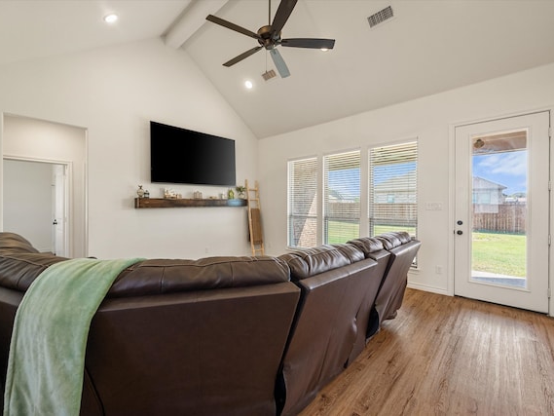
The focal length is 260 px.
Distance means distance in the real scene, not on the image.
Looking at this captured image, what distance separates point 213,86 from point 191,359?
5.40 metres

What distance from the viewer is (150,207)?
170 inches

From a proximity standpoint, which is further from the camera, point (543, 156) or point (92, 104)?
point (92, 104)

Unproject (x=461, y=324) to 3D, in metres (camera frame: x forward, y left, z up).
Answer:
(2.80, -1.91, -1.22)

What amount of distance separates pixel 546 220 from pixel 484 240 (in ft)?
2.01

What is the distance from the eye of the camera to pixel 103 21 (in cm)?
317

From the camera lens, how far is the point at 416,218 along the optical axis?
4.02m

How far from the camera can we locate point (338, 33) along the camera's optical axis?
3540 mm

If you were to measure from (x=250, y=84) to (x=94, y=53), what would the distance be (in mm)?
2480

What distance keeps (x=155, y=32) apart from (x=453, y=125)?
4.84 metres

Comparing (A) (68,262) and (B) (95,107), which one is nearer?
(A) (68,262)

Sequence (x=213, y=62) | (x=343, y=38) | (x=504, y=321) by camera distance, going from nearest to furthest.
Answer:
(x=504, y=321) → (x=343, y=38) → (x=213, y=62)

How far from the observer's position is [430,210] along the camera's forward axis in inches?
152

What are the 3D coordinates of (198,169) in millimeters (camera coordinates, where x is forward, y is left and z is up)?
(5047, 1553, 760)

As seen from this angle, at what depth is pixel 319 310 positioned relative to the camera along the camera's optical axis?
1.39m

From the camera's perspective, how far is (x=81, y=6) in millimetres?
2655

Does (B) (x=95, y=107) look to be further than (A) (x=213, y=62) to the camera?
No

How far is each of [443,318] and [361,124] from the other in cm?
313

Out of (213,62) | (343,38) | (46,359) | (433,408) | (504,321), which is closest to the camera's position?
(46,359)

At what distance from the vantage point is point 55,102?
3464 mm

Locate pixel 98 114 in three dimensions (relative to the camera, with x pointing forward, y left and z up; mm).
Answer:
(3875, 2722, 1423)

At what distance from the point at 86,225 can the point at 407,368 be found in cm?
432

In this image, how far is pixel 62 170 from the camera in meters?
4.83
